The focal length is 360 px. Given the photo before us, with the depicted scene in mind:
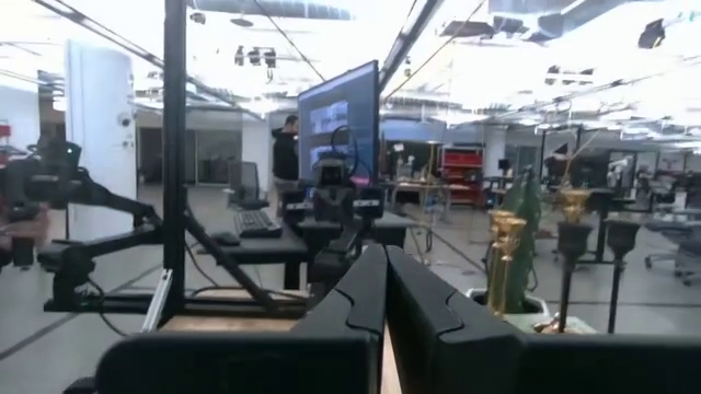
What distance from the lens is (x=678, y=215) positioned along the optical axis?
4.101 m

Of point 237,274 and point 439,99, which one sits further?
point 439,99

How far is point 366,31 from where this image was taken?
4096 millimetres

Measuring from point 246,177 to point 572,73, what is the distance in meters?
4.188

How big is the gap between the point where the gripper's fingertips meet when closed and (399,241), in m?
1.292

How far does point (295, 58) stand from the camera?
4340mm

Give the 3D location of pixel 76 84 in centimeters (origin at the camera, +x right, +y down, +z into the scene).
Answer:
(-269.7, -113.4, 348.7)

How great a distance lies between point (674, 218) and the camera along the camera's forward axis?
410.4 cm

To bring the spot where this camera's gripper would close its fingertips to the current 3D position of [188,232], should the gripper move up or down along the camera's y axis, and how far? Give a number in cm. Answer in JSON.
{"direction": "down", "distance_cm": 5.3}

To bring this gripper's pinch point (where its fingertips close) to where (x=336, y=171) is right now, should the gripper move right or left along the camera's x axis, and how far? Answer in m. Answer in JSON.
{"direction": "left", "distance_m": 0.038}

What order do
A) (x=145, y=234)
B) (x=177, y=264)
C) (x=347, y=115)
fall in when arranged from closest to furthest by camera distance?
(x=177, y=264)
(x=145, y=234)
(x=347, y=115)

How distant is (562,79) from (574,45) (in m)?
0.386

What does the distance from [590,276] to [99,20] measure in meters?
5.732

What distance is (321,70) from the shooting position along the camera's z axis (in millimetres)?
4365

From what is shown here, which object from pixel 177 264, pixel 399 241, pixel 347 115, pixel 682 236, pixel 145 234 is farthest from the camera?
pixel 682 236

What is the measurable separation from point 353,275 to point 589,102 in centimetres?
533.2

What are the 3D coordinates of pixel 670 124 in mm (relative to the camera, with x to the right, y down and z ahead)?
(3755, -896, 4182)

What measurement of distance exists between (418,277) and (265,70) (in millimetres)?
4710

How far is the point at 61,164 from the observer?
70.7 centimetres

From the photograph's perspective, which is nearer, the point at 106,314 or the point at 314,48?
the point at 106,314

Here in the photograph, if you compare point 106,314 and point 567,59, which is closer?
point 106,314

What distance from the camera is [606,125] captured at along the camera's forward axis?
4.402 meters

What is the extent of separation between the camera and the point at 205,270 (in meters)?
0.885

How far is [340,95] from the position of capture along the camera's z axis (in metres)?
1.303

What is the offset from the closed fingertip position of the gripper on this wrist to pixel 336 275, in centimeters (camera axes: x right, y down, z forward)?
(-4.3, 15.3, 71.2)

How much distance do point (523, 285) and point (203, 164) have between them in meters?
4.442

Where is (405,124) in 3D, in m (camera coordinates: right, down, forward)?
(0.698, -0.974, 4.587)
